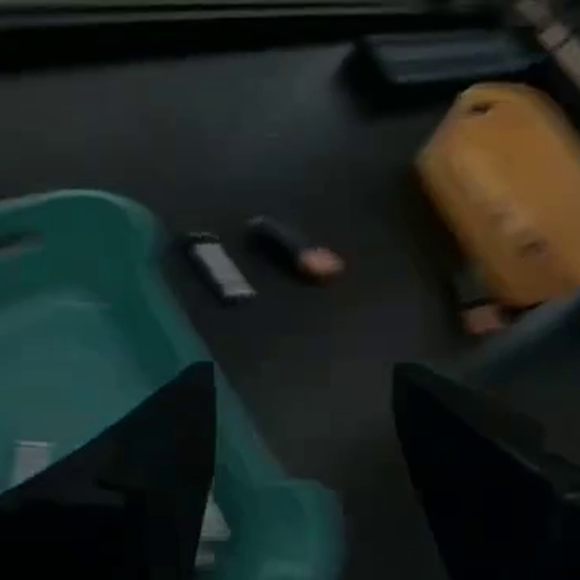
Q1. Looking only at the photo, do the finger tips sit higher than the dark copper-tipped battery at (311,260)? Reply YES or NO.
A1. NO

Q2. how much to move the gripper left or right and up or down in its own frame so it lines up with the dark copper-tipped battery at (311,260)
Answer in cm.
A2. Right 2.0 cm, then down 2.5 cm

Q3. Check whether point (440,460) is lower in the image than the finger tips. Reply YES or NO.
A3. YES

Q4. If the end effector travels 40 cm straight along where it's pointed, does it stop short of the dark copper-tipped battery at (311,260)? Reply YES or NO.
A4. NO

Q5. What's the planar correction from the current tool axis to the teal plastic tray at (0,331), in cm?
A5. Left 11.3 cm, then down 2.9 cm

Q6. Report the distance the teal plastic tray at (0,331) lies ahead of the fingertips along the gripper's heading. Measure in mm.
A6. About 94 mm

